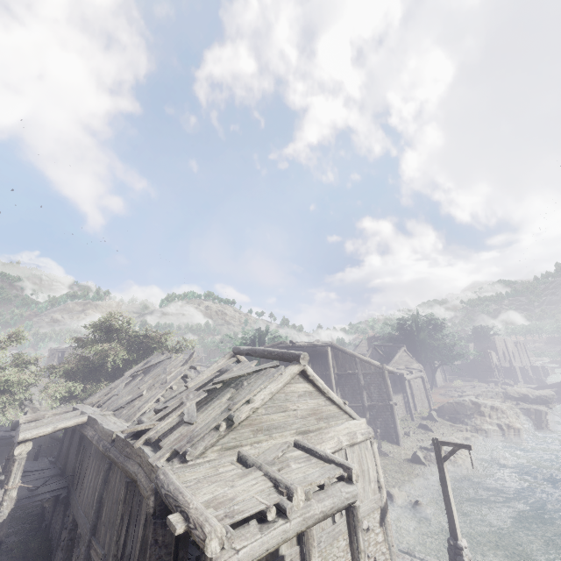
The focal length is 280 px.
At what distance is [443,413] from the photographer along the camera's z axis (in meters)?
32.5

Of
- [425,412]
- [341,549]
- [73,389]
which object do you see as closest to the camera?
[341,549]

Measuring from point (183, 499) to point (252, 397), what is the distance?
10.6 feet

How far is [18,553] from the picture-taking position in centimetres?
1177

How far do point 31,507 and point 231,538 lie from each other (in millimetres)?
20131

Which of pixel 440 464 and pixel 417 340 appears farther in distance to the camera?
pixel 417 340

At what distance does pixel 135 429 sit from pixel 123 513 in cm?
202

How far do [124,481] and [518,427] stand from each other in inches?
1450

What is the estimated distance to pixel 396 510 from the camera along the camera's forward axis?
16.6 metres

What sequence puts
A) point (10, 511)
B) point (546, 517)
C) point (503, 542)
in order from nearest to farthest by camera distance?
1. point (10, 511)
2. point (503, 542)
3. point (546, 517)

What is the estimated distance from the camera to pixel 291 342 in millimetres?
27047

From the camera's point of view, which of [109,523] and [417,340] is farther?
[417,340]

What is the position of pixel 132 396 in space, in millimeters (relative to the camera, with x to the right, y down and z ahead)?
(-7545, 5933, 14328)

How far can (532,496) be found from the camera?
18.1m

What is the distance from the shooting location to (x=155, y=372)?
16531mm

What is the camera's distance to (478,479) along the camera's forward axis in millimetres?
20266

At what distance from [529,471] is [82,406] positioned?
106ft

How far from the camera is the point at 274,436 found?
916 cm

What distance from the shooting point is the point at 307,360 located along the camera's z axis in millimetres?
10180

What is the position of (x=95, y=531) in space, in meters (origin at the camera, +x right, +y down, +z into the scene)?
(-5.89, 7.98, 8.91)

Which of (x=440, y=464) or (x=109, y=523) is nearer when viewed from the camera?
(x=109, y=523)

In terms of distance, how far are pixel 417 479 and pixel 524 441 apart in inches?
669

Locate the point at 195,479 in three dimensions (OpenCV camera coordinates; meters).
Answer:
(-2.04, 4.79, 6.77)
